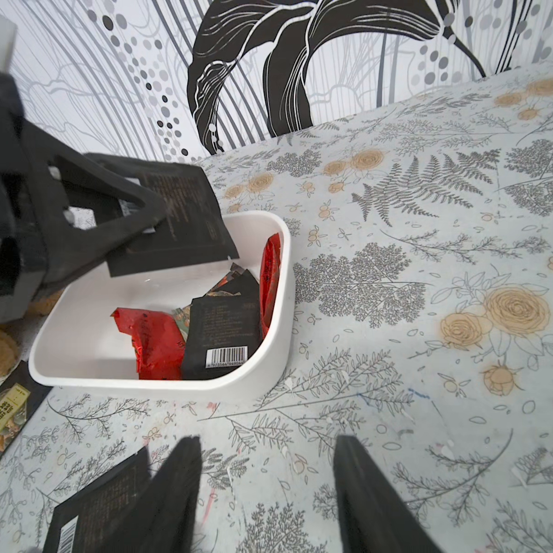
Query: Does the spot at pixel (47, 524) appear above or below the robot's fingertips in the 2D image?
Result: below
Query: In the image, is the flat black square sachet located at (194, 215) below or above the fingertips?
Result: above
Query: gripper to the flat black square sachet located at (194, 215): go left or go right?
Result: left
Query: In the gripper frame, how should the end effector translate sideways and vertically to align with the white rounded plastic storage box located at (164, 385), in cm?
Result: left: 7.2, down: 7.0
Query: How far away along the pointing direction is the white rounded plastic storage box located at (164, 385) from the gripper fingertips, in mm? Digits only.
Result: 96
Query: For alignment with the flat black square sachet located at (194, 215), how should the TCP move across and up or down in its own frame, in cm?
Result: left: 5.4, up: 2.6
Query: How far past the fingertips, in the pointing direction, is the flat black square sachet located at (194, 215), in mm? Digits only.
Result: 152
